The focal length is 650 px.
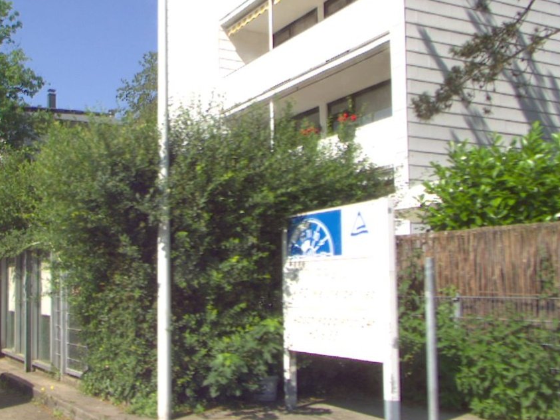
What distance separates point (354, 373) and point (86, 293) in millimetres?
3392

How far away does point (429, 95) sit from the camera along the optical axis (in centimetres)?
1198

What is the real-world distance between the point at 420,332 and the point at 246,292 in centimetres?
189

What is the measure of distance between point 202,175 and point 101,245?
1.40m

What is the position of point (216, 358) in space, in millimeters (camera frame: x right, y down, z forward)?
(-640, 1452, 6594)

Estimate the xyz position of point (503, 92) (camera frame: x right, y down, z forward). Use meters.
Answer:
(4.46, -2.30, 14.88)

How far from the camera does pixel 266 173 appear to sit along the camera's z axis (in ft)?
21.6

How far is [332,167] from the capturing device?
7022mm

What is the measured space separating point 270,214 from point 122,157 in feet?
5.13

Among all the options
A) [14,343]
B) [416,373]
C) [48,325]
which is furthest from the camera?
[14,343]

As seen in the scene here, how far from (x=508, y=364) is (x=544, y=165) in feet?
6.38

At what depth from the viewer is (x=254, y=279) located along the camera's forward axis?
6.81 metres

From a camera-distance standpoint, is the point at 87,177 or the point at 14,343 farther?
the point at 14,343

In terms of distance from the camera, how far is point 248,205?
6.43m

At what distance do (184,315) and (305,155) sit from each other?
2017mm

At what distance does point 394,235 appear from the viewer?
5.67 meters

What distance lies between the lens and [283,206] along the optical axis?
21.9 feet

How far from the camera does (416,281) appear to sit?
7.72 meters

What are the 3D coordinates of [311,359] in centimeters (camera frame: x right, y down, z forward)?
(32, 155, 715)

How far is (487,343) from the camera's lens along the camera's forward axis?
6510 mm

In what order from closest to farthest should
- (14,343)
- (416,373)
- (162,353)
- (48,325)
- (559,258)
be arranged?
1. (162,353)
2. (559,258)
3. (416,373)
4. (48,325)
5. (14,343)

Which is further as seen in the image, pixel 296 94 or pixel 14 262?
pixel 14 262
